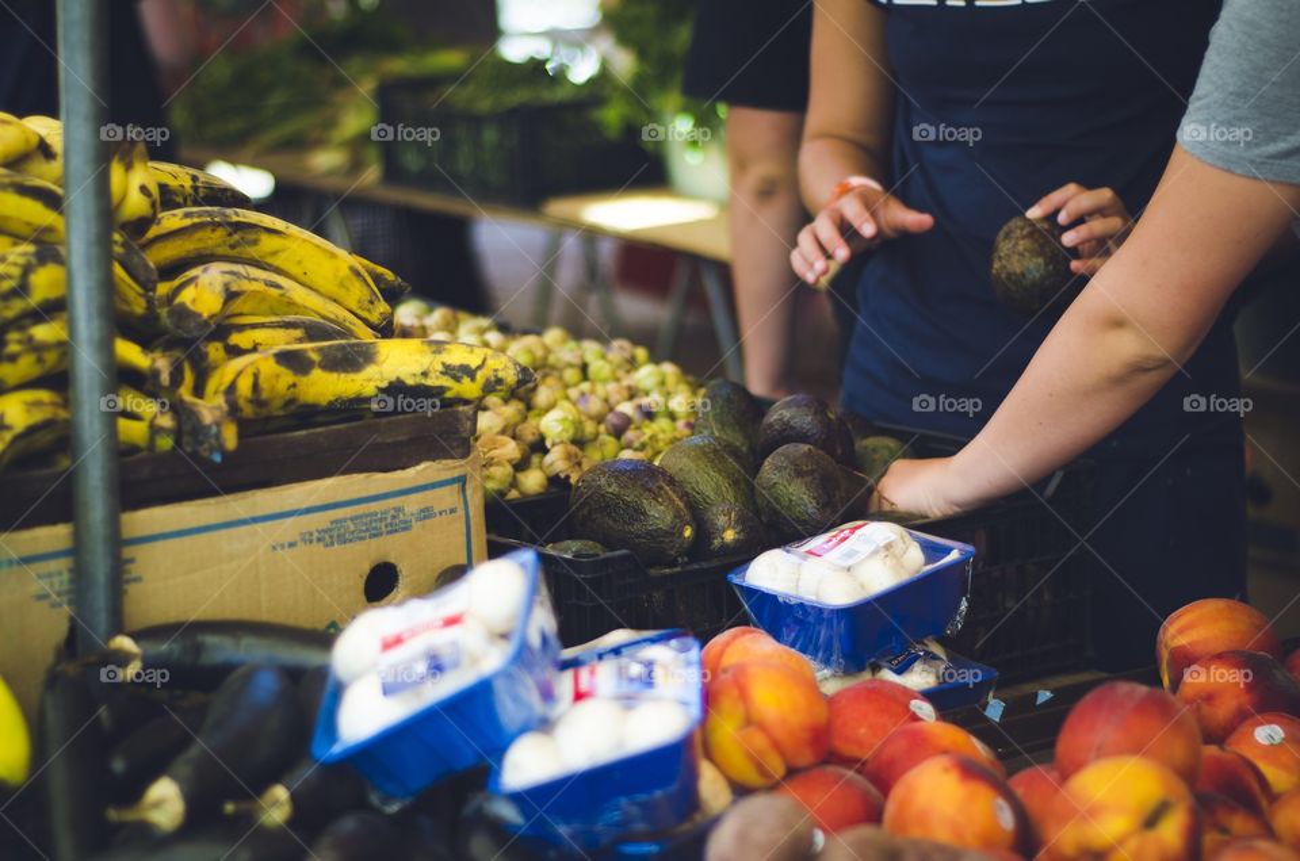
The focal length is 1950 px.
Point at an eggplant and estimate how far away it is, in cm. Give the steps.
Location: (222, 650)
Opposite edges: (111, 647), (331, 647)
Size in pixels = 331 - 111 = 220 px
True size: about 14.5 cm
Depth = focal length * true size / size in pixels = 1950 * 14.5 / 220 = 128.5 cm
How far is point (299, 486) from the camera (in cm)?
138.7
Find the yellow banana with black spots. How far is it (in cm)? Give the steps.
Location: (362, 377)
Opposite edges: (205, 387), (527, 368)
Size in pixels = sqrt((527 - 205)^2 + (387 - 368)^2) = 323 px
True size: about 24.0 cm
Depth = focal length * true size / size in pixels = 1950 * 24.0 / 323 = 144.9 cm
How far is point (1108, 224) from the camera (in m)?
1.683
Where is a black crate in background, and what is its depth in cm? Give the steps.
Location: (991, 631)
Opposite edges: (492, 554), (1089, 578)
Size in pixels = sqrt((1089 - 492)^2 + (578 - 554)^2) = 597 px
True size: about 48.9 cm
Depth = focal length * true size / size in pixels = 1950 * 48.9 / 597 = 159.7 cm
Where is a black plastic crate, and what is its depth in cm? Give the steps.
Location: (503, 148)
Opposite edges: (375, 131), (660, 169)
Size in pixels = sqrt((660 - 375)^2 + (169 - 131)^2) = 288 px
True size: about 54.2 cm
Depth = focal length * true size / size in pixels = 1950 * 54.2 / 288 = 367.0 cm
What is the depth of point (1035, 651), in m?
1.596
